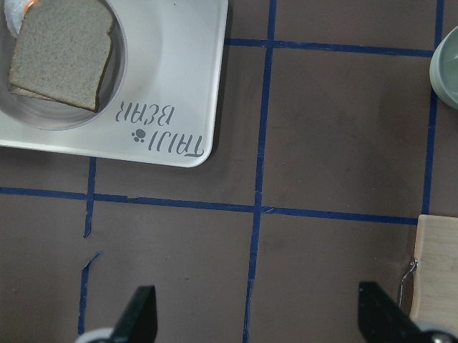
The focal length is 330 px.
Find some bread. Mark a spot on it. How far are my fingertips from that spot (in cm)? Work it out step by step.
Where the fingertips would meet: pixel (255, 293), depth ≈ 16.0 cm
Bread: pixel (62, 48), depth ≈ 41.3 cm
Forward = object depth − fingertip depth = 41.3 − 16.0 = 25.3 cm
Right of the fingertips ≈ -22.5 cm
Down from the fingertips ≈ -21.2 cm
Straight-line distance = √(forward² + right² + down²) = √(25.3² + (-22.5)² + (-21.2)²) = 39.9 cm
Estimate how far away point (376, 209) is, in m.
0.470
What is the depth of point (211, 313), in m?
0.480
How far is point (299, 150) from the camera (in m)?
0.472
